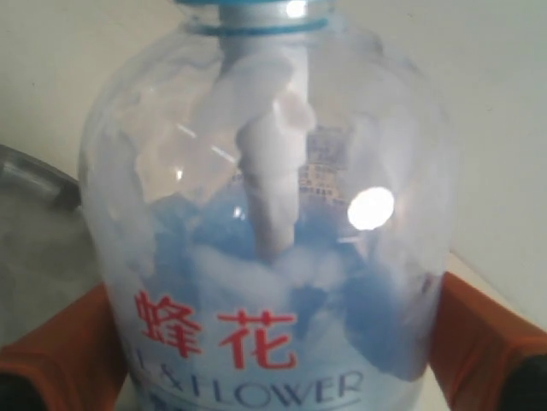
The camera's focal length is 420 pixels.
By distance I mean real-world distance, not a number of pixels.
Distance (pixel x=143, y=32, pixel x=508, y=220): 39.5 cm
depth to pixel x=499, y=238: 38.8 cm
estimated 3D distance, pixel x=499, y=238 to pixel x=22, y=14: 46.4 cm
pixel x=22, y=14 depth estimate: 36.4 cm
